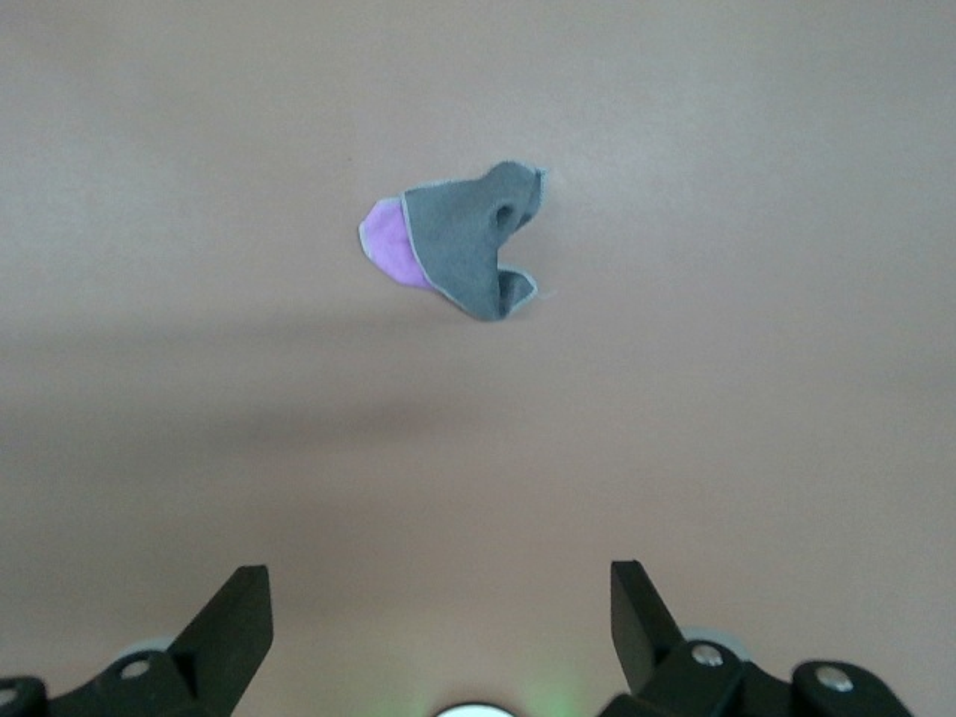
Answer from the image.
Cam view up-or-down from the gripper axis for the towel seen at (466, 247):
up
viewer distance to the towel (centimetres):
56.2
